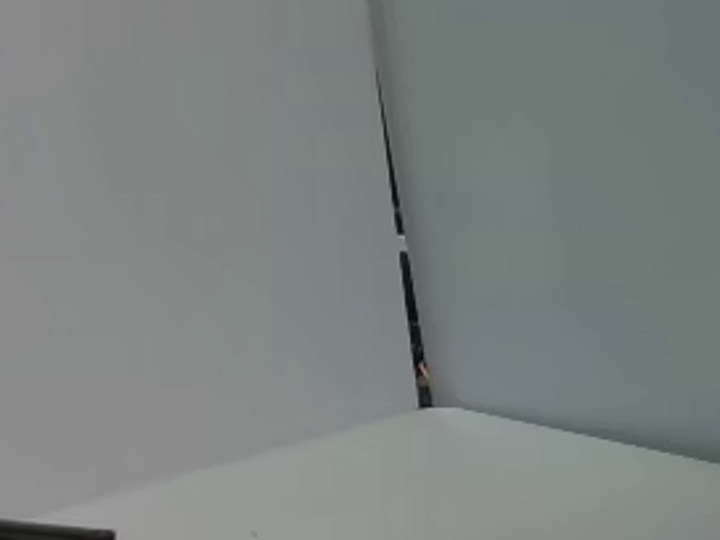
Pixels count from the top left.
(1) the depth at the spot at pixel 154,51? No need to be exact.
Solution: Roughly 91 centimetres
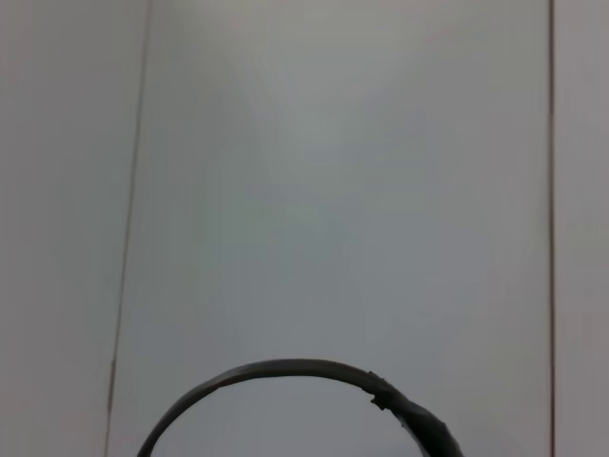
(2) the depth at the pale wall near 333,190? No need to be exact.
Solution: Roughly 47 centimetres
